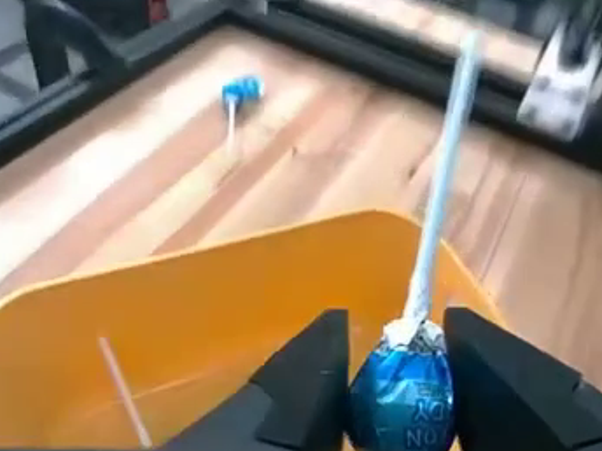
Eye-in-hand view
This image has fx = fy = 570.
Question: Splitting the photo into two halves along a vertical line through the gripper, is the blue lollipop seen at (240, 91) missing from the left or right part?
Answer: right

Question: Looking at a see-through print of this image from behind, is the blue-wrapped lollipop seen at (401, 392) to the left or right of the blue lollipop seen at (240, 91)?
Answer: left

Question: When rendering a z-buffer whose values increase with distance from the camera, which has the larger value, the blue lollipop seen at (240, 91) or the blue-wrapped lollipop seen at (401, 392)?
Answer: the blue lollipop

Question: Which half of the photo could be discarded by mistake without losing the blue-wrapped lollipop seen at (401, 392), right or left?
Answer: left

